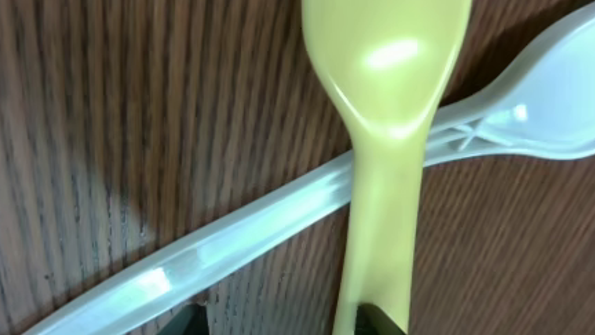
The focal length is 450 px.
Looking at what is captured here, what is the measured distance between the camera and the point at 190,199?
0.272ft

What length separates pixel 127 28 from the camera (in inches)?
2.54

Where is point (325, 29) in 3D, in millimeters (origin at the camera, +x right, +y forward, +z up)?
(4, 63, 19)

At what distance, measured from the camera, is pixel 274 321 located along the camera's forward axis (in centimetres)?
10.8

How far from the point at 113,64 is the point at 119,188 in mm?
23

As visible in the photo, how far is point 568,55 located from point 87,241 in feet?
0.292

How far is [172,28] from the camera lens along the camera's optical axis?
0.066 metres

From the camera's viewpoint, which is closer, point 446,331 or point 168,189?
point 168,189

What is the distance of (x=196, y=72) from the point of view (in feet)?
0.229

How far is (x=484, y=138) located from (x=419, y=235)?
3.0 centimetres

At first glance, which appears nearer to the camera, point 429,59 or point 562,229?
point 429,59

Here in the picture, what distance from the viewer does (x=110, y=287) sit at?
8.9 cm

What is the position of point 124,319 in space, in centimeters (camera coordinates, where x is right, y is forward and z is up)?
(-3.7, 9.4, -3.2)

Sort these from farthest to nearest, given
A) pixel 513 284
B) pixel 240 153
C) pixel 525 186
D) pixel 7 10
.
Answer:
pixel 513 284, pixel 525 186, pixel 240 153, pixel 7 10

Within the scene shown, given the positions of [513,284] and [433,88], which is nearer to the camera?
[433,88]

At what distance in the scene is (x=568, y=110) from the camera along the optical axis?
0.251ft

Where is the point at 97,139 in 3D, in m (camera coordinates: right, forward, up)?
(-0.033, 0.072, 0.005)

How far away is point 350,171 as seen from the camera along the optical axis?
8.4 centimetres

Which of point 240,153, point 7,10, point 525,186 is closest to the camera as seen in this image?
point 7,10

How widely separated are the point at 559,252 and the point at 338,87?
0.089m

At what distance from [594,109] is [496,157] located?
2.1 centimetres

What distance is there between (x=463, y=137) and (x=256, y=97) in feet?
0.119

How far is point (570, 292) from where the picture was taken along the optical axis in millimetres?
130
